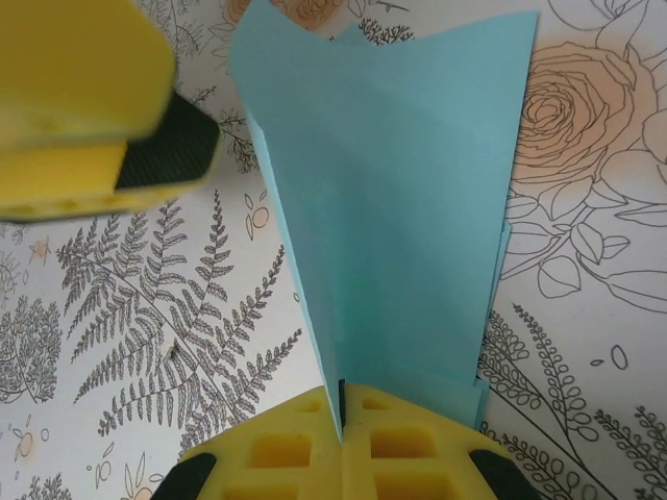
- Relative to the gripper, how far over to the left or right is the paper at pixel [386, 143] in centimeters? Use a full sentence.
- Measured sideways from the fingers, the position of the paper at pixel [386, 143] is 1.4 centimeters to the right.
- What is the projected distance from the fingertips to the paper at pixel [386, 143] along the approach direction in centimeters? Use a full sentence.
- To be level with the paper at pixel [386, 143], the gripper must still advance 5.0 centimeters.
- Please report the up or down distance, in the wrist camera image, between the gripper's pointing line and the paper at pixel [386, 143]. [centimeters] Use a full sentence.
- In the wrist camera image, the vertical offset of the paper at pixel [386, 143] from the gripper's pointing line is 5.0 centimeters up.
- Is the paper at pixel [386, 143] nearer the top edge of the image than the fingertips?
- Yes.
